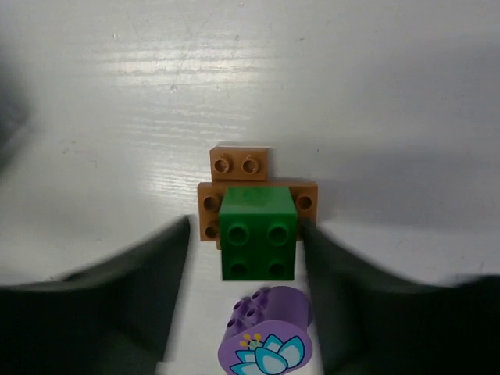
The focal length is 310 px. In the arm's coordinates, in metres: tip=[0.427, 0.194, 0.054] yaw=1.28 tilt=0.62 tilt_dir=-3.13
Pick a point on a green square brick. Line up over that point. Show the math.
Green square brick: at (258, 216)
Spot straight below the gripper: (245, 223)
Offset right in the image ≈ 0.010 m
Offset up in the image ≈ 0.011 m
Image right, in the arm's axes = (cos(yaw), sin(yaw)) = (cos(1.28), sin(1.28)) = (0.287, 0.958)
Image up, in the arm's axes = (-sin(yaw), cos(yaw)) = (-0.958, 0.287)
Move = offset right × image right + offset up × image up = 0.010 × (0.287, 0.958) + 0.011 × (-0.958, 0.287) = (-0.008, 0.013) m
Goal = tip + move = (0.427, 0.194) + (-0.008, 0.013) = (0.419, 0.207) m
Distance to move = √((-0.008)² + 0.013²) = 0.015 m
Lined up before the move (within 0.02 m)? 0.015 < 0.02, so yes
